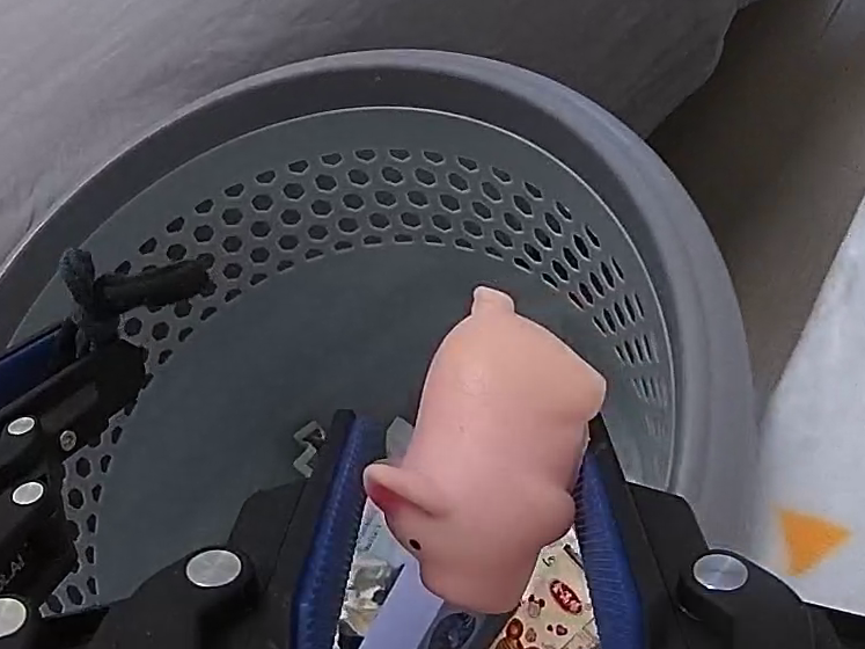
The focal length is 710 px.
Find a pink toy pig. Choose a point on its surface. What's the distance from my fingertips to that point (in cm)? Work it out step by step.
Where the fingertips would meet: pixel (473, 469), depth ≈ 12.9 cm
Pink toy pig: pixel (477, 494), depth ≈ 10.0 cm
Forward = object depth − fingertip depth = 10.0 − 12.9 = -2.9 cm
Right of the fingertips ≈ 0.0 cm
Down from the fingertips ≈ -0.5 cm
Distance = √(forward² + right² + down²) = √((-2.9)² + 0.0² + (-0.5)²) = 2.9 cm
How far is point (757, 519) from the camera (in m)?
0.138
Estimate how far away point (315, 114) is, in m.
0.257
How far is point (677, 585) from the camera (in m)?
0.074
